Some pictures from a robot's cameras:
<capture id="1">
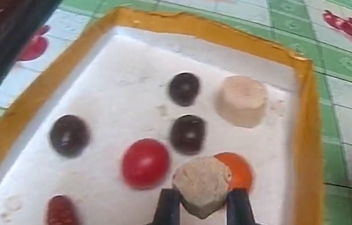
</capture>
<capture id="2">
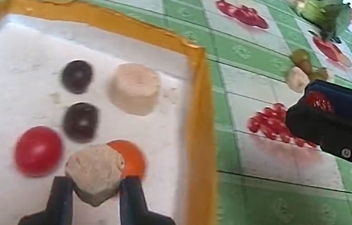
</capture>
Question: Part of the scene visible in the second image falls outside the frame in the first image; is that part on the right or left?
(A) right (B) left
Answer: A

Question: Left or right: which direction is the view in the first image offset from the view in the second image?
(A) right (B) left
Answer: B

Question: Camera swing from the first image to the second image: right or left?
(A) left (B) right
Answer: B

